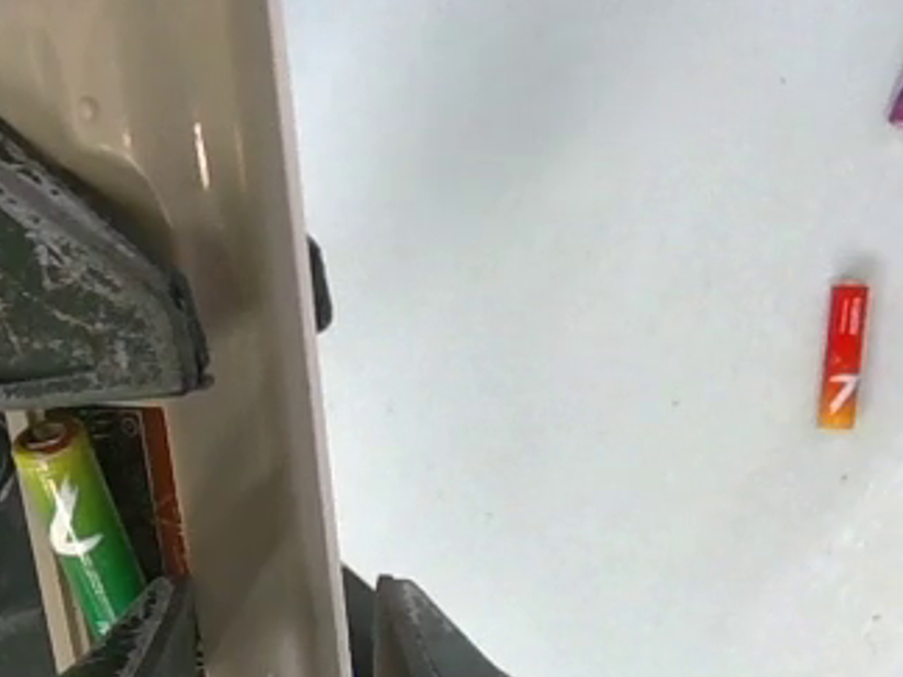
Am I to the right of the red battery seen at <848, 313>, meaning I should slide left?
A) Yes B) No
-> B
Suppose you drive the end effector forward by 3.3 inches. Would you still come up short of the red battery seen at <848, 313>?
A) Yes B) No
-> A
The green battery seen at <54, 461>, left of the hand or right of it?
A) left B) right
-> A
